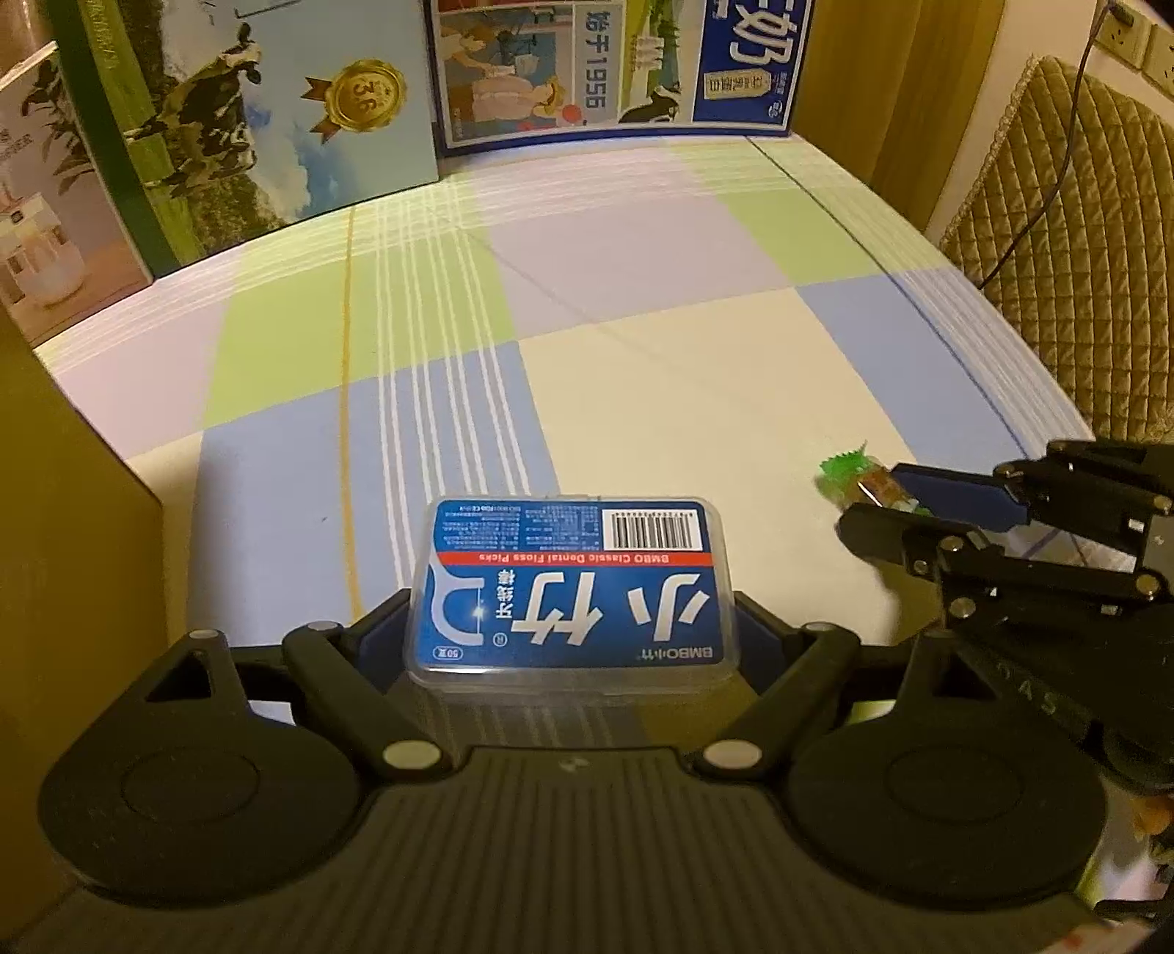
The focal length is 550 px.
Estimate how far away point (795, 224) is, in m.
0.29
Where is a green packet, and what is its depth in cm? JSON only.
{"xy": [850, 478], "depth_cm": 17.7}
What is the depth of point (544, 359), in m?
0.22
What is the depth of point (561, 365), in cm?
22.2
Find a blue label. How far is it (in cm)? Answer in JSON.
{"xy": [532, 584], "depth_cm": 13.3}
